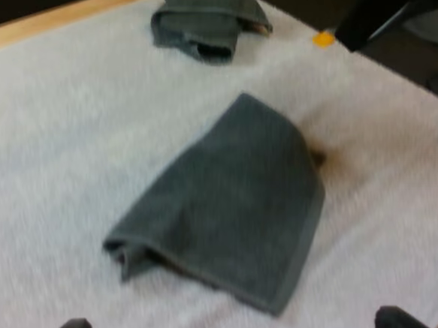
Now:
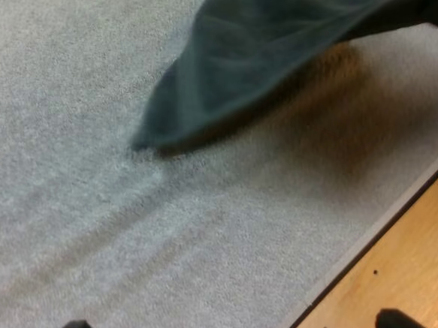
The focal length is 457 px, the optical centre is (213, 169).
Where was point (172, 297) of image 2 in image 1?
out of view
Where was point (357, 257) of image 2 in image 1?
out of view
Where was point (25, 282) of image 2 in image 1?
out of view
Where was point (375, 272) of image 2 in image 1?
out of view
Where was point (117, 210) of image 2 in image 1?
out of view
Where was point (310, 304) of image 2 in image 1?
out of view
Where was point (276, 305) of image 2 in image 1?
out of view
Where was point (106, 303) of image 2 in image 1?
out of view
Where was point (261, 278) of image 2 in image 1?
out of view
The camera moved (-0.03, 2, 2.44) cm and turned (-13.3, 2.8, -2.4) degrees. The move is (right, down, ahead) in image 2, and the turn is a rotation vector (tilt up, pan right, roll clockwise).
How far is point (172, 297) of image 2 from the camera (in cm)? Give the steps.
In image 1: out of view, so can't triangulate
Depth by eye ≈ 33.9 cm
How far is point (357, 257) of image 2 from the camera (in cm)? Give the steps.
In image 1: out of view, so can't triangulate
Depth by eye ≈ 37.3 cm
